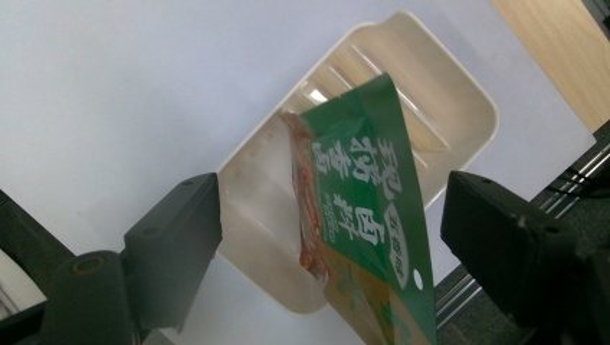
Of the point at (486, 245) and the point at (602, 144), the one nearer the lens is the point at (486, 245).
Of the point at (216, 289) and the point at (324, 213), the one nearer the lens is the point at (324, 213).
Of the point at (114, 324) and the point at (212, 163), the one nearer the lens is the point at (114, 324).
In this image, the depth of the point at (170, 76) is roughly 31.0 cm.
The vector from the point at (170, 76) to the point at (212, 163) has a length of 9.5 cm.
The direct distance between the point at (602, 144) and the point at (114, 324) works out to 148.1 cm.
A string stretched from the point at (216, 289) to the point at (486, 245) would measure 31.9 cm.
